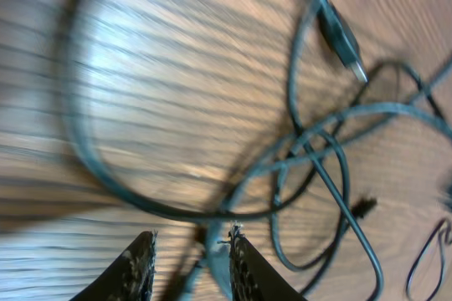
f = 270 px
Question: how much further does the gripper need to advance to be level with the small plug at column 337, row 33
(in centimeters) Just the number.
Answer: 8.9

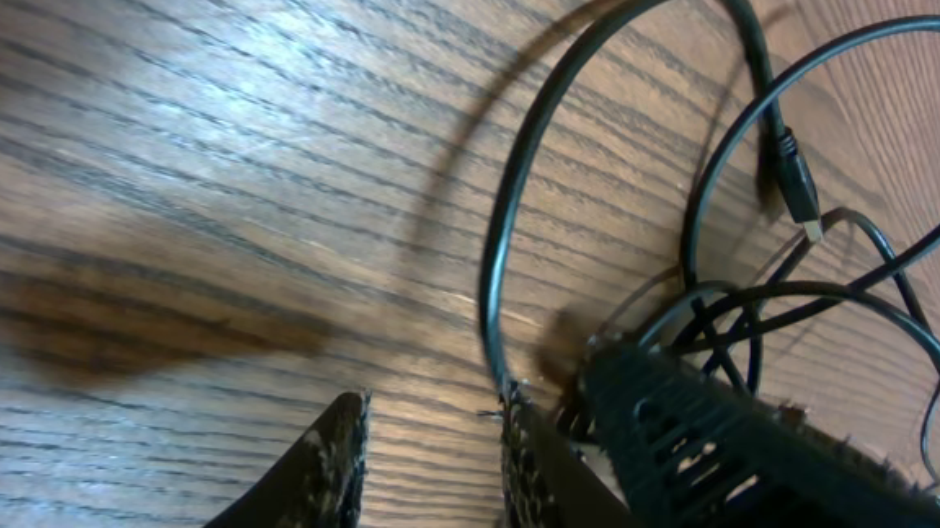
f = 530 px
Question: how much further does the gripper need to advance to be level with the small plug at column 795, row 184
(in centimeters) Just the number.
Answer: 10.4

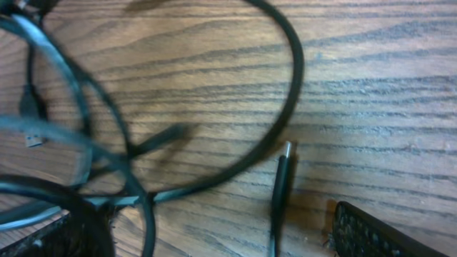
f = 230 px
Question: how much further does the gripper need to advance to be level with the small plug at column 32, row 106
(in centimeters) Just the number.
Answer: 9.9

